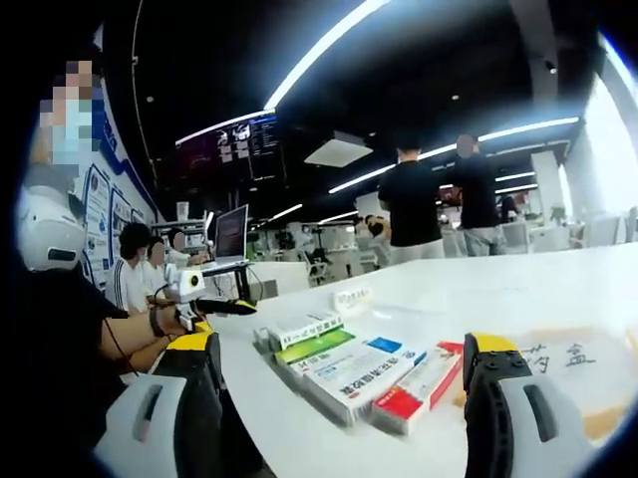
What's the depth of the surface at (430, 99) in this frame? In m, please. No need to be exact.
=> 2.4 meters
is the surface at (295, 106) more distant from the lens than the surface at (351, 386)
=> yes
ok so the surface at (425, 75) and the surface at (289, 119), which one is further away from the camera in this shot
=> the surface at (289, 119)
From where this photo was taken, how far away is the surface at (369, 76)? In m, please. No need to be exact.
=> 2.0 meters
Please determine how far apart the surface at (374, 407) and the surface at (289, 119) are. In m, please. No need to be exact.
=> 3.3 meters
